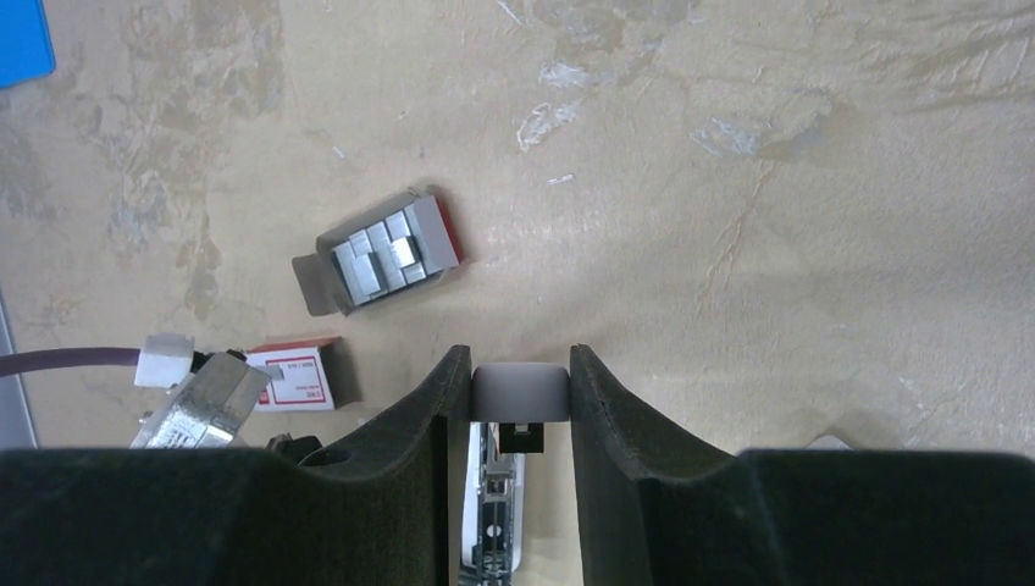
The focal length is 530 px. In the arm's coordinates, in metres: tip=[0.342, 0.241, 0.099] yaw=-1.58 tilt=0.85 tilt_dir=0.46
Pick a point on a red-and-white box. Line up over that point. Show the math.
Red-and-white box: pixel (299, 393)
Where the gripper would land: (521, 355)
Offset right in the picture ≈ -0.178 m
Offset up in the picture ≈ -0.061 m
Picture right, in the arm's axes = (cos(yaw), sin(yaw)) = (cos(-1.58), sin(-1.58)) = (-0.009, -1.000)
Picture up, in the arm's axes = (-sin(yaw), cos(yaw)) = (1.000, -0.009)
Move = offset right * picture right + offset up * picture up = -0.178 * (-0.009, -1.000) + (-0.061) * (1.000, -0.009) = (-0.059, 0.179) m
Goal = tip + move = (0.342, 0.241) + (-0.059, 0.179) = (0.283, 0.420) m
Distance to move = sqrt((-0.059)^2 + 0.179^2) = 0.188 m
Already lined up (within 0.02 m)? 0.188 >= 0.02, so no
